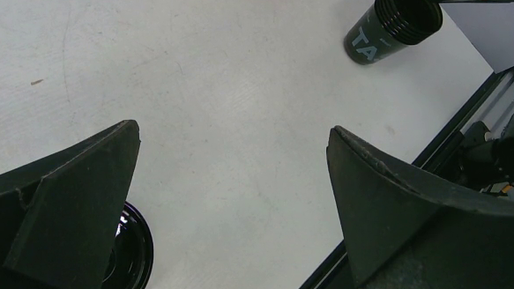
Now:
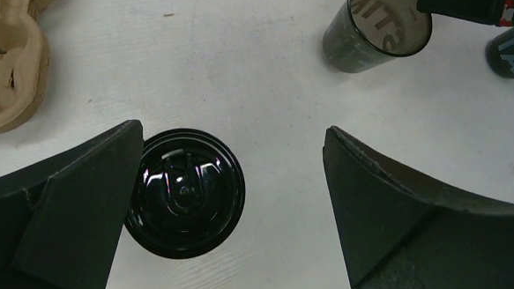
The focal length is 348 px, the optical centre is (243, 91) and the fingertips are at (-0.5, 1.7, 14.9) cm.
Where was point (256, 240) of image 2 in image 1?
[186, 275]
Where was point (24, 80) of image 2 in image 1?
out of view
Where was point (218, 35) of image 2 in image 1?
[96, 88]
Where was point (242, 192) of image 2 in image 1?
[149, 238]
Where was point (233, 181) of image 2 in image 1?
[138, 231]
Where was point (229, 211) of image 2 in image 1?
[141, 260]
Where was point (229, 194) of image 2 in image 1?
[139, 243]
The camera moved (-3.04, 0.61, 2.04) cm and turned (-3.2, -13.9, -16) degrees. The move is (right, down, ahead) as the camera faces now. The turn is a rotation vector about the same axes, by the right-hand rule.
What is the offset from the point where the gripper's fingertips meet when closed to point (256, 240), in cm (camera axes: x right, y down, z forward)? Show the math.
Same point in image 1: (186, 275)
Lens distortion: small
Without the rotation = (186, 275) rotated by (3.2, 13.9, 16) degrees = (227, 237)
Disparity in x = 227 − 256 = -29 px
Pixels from centre = 227 − 243 = -16 px
Depth = (focal length × move right − pixels from centre × move ahead) / disparity = (348 × (-3.04) − (-16) × 2.04) / (-29) = (-1057.92 − (-32.64)) / (-29) = -1025.28 / (-29) = 35.4 cm
Right of the camera ≈ 1.3 cm
Down from the camera ≈ 15.4 cm
From the fingertips = (right, down, depth) − fingertips = (1.3, 15.4, 35.4) − (-0.5, 1.7, 14.9) = (1.8, 13.7, 20.5) cm
Between the fingers? no
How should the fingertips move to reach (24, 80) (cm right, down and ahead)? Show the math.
Same point in image 1: out of view, so can't triangulate
Depth by eye ≈ 27.2 cm
Right of the camera ≈ -17.3 cm
Down from the camera ≈ -0.8 cm
From the fingertips = (right, down, depth) − fingertips = (-17.3, -0.8, 27.2) − (-0.5, 1.7, 14.9) = (-16.8, -2.5, 12.3) cm
Between the fingers? no
